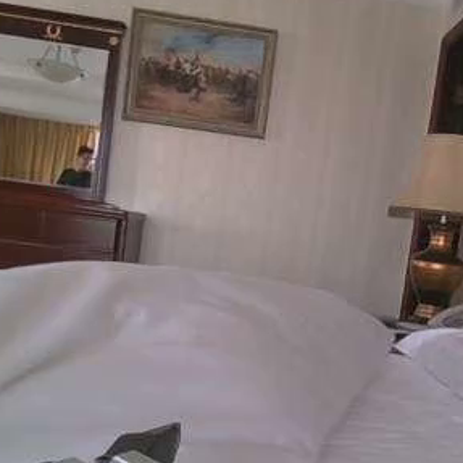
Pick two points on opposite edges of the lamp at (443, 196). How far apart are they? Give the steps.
Actual size ≈ 58.2 cm
Opposite edges: (434, 134), (458, 286)
Apparent size = sqrt((458 - 434)^2 + (286 - 134)^2) = 154 px
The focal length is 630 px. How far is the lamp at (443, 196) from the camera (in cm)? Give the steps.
Depth = focal length * actual size / apparent size = 630 * 58.2 / 154 = 238.1 cm
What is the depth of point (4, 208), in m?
3.041
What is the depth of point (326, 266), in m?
3.661
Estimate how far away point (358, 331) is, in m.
1.089
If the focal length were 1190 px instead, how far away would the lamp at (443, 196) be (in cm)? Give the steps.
Depth = focal length * actual size / apparent size = 1190 * 58.2 / 154 = 449.7 cm
